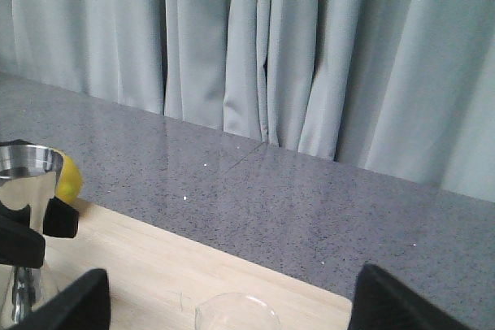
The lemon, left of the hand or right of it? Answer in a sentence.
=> To center on the lemon, the arm must translate left.
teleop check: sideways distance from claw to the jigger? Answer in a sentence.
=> The horizontal offset in the image from the tool tip to the jigger is 11.1 centimetres to the left.
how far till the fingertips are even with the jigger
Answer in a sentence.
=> Only counting the approach direction, the jigger is forward of the fingertip plane by 10.6 centimetres.
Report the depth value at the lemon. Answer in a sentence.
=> The camera depth at the lemon is 38.6 centimetres.
